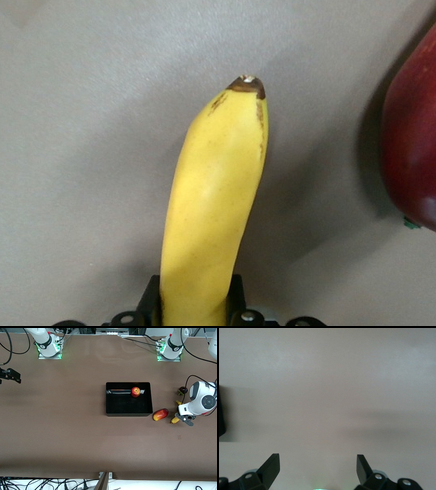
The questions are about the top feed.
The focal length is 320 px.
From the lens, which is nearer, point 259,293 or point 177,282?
point 177,282

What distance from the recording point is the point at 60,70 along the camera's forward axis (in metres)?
0.15

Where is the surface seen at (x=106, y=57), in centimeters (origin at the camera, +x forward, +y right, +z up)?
(14.5, -5.1, 4.9)

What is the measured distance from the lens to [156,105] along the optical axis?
0.15 meters

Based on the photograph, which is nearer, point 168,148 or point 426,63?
point 426,63

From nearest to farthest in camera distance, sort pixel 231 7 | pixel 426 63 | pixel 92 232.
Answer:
1. pixel 426 63
2. pixel 231 7
3. pixel 92 232

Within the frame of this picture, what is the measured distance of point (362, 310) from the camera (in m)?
0.17

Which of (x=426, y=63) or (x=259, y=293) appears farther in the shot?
(x=259, y=293)

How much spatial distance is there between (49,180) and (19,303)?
0.07 meters

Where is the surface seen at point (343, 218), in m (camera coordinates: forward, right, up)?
(0.163, 0.066, -0.029)

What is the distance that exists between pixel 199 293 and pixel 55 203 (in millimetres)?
88

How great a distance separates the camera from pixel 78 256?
0.541 ft

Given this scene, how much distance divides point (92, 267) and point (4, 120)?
8.6 centimetres

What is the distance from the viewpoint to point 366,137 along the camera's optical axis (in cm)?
15.5

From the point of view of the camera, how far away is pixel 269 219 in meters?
0.16

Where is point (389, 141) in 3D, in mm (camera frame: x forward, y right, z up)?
(125, 68, 8)

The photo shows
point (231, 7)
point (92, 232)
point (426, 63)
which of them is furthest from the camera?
point (92, 232)

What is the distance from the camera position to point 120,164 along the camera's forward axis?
15.5 centimetres

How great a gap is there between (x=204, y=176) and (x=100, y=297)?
0.10m

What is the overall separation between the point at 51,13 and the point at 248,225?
13.6 centimetres

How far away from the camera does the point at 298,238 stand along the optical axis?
0.541 ft

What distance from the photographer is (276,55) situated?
0.481ft

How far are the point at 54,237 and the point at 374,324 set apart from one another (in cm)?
18.5
